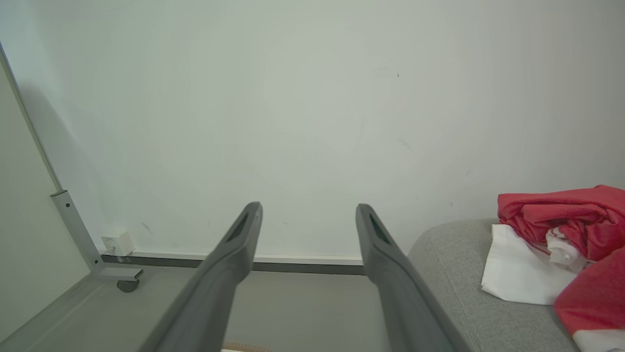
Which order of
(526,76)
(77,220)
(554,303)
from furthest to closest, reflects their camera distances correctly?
(77,220) > (526,76) > (554,303)

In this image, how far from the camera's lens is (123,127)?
73.0 centimetres

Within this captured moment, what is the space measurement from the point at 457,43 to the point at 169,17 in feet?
2.26

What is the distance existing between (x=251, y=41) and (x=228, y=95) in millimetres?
146

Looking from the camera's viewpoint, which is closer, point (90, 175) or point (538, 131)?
point (538, 131)

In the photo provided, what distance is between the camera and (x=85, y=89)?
2.300ft

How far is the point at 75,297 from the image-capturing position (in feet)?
2.53

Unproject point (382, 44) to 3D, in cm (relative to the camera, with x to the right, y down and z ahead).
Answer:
(16.2, -34.1, 52.4)

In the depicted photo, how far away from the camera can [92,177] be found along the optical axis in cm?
83.0

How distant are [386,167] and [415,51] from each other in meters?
0.27

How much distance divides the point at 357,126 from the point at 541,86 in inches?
16.27

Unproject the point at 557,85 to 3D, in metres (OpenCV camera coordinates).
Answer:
(0.546, -0.243, 0.488)

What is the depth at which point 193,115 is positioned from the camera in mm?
672

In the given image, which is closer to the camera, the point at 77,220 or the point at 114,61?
the point at 114,61

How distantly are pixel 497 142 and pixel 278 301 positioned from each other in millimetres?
740

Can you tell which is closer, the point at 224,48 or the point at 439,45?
the point at 439,45

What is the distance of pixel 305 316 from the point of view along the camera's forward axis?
678 mm

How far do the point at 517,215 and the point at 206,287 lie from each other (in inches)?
15.94

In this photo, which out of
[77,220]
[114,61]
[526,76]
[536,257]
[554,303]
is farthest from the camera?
[77,220]

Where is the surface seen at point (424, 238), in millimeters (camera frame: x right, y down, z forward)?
(214, 80, 443)

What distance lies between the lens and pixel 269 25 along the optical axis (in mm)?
549

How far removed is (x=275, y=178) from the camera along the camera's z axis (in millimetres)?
707

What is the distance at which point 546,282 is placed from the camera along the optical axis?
0.26 meters
